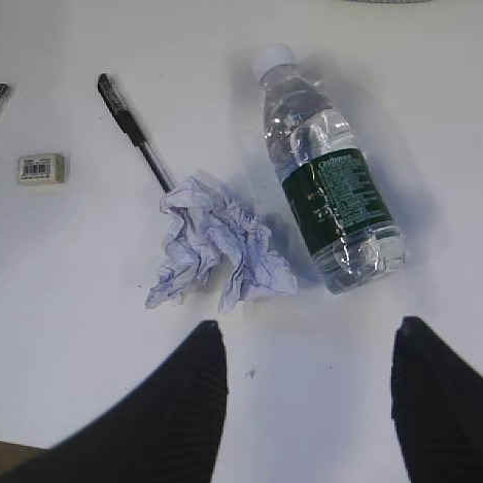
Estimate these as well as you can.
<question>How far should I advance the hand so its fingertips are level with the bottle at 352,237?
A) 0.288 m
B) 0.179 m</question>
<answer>B</answer>
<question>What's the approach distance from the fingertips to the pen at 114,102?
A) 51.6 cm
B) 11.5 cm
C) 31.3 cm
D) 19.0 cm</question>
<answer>C</answer>
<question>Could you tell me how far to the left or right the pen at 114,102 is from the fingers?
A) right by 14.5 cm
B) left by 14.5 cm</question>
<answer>B</answer>
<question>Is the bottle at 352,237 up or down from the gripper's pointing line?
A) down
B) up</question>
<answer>A</answer>
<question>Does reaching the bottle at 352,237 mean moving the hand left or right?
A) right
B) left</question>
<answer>A</answer>
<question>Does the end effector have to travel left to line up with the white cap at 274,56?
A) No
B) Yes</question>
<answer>B</answer>
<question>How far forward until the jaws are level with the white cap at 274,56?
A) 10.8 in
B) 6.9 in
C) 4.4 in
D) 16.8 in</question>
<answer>A</answer>
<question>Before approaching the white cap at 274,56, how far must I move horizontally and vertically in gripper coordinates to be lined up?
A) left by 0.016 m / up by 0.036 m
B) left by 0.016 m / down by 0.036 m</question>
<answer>A</answer>
